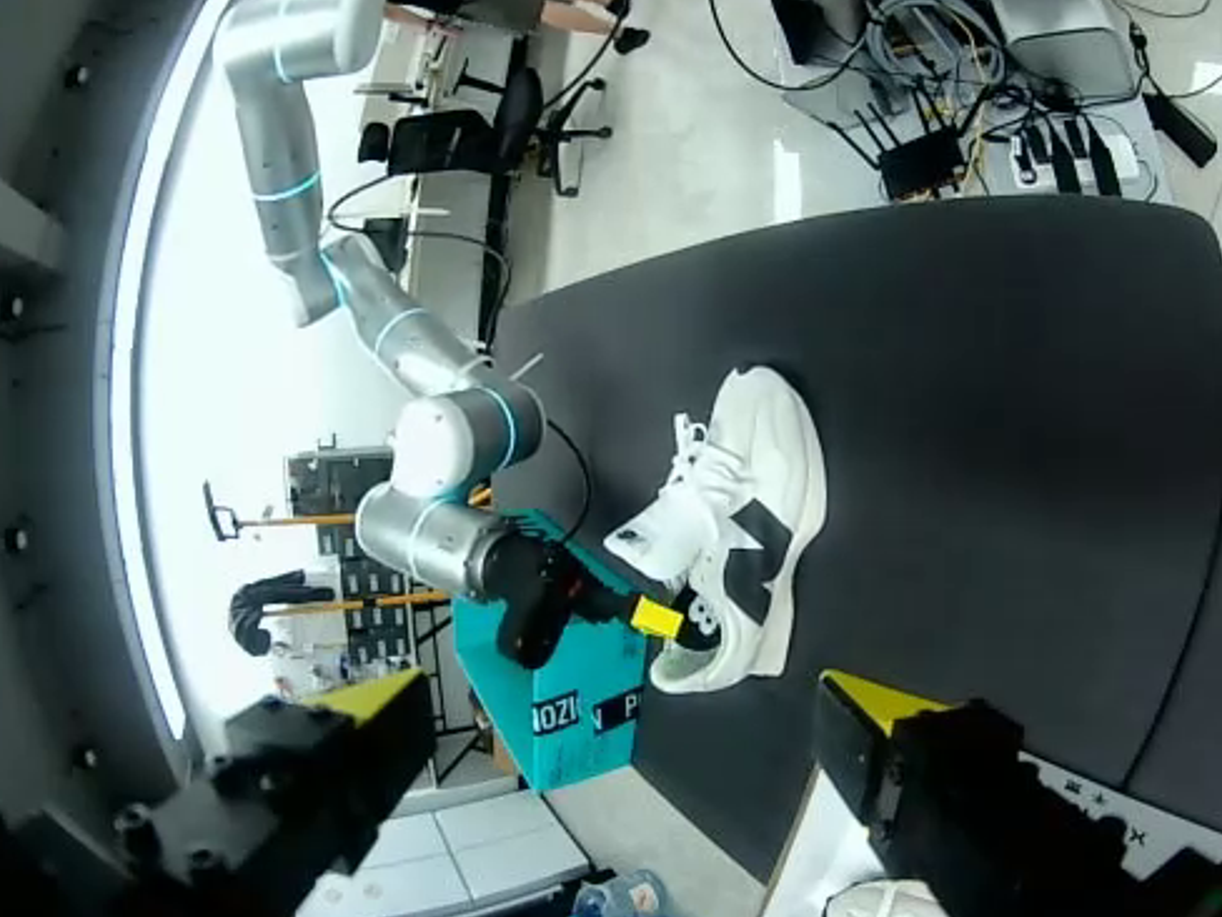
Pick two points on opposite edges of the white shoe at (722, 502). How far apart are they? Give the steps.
True span ≈ 28.5 cm
Edges: (671, 692), (758, 368)
Apparent span = √((758 - 671)² + (692 - 368)²) = 335 px
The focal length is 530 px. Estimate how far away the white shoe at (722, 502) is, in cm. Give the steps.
Distance = focal length × true span / apparent span = 530 × 28.5 / 335 = 45.1 cm
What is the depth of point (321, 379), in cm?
281.3
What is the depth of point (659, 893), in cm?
202.8
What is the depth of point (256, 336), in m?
2.55
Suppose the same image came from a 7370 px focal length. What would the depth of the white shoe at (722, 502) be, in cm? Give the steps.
Distance = focal length × true span / apparent span = 7370 × 28.5 / 335 = 627.0 cm
